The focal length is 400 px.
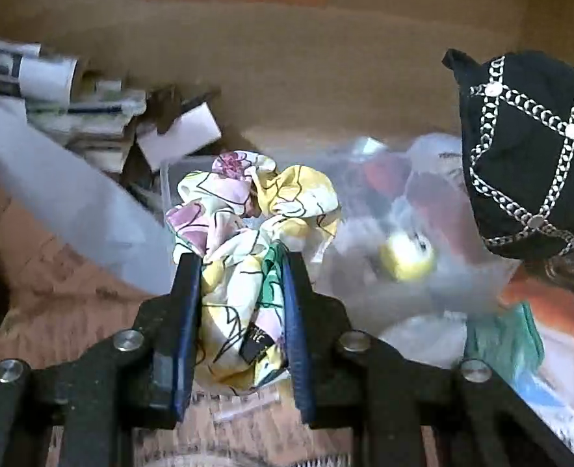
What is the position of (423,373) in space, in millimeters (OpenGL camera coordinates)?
(29, -30, -78)

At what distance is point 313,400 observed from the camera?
0.073m

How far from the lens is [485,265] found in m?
0.267

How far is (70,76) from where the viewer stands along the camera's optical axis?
228mm

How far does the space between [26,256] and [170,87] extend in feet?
0.733

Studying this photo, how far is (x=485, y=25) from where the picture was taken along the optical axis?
0.425 meters

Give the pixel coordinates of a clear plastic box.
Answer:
(373, 200)

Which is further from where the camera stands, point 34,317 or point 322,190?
point 34,317

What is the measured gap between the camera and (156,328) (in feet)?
0.291

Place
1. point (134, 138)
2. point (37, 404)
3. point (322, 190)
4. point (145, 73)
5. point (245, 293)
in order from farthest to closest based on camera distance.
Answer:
point (145, 73) > point (134, 138) > point (322, 190) > point (245, 293) > point (37, 404)

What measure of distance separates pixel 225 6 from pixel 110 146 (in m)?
0.180

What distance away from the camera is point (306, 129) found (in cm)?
45.7

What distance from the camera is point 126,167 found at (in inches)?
13.39

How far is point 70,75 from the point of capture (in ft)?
0.747

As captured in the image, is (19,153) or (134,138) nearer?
(19,153)

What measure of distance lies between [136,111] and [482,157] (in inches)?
9.70

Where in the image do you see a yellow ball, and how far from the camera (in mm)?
(403, 255), 330 mm

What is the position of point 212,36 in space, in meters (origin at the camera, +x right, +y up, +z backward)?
(-0.072, 0.194, -0.358)

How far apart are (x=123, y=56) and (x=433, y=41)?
0.361 m
